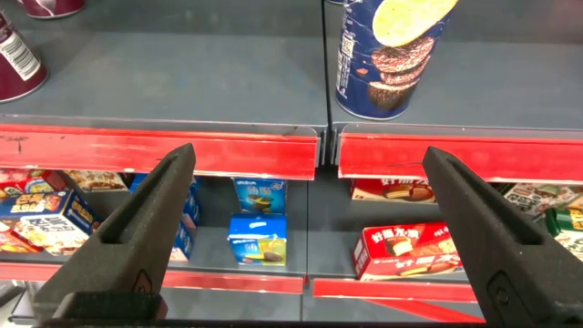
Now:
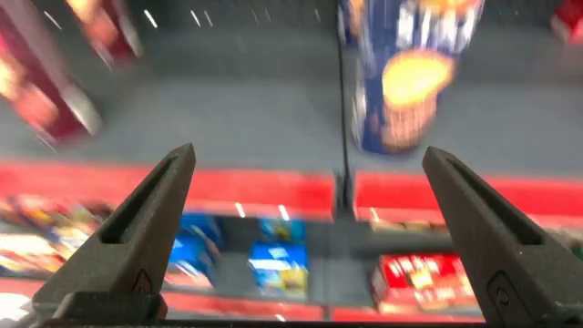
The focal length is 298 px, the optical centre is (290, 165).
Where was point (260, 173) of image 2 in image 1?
[233, 133]
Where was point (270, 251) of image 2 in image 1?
[250, 225]
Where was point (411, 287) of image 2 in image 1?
[392, 256]
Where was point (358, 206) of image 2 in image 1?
[343, 173]
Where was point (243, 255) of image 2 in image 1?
[222, 229]
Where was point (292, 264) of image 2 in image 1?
[272, 236]
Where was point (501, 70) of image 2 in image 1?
[495, 25]
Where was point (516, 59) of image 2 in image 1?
[511, 14]
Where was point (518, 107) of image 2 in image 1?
[513, 64]
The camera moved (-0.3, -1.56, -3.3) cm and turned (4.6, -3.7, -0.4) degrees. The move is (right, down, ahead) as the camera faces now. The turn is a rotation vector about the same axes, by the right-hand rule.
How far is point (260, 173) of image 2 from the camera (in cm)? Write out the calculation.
Match in image 1: (233, 133)
Lens distortion: small
Corrected for the turn = (233, 133) rotated by (-4.6, 3.7, 0.4) degrees = (253, 157)
Shift in y = 157 - 173 = -16 px
Pixels from centre = 157 - 165 = -8 px
Depth = (focal length * move down - pixels from centre * move ahead) / shift = (298 * (-1.56) - (-8) * (-3.3)) / (-16) = (-464.88 - 26.4) / (-16) = -491.28 / (-16) = 30.7 cm
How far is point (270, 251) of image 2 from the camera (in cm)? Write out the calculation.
Match in image 1: (250, 225)
Lens distortion: small
Corrected for the turn = (250, 225) rotated by (-4.6, 3.7, 0.4) degrees = (268, 250)
Shift in x = 268 - 270 = -2 px, too small to triangulate
Depth: about 62.5 cm
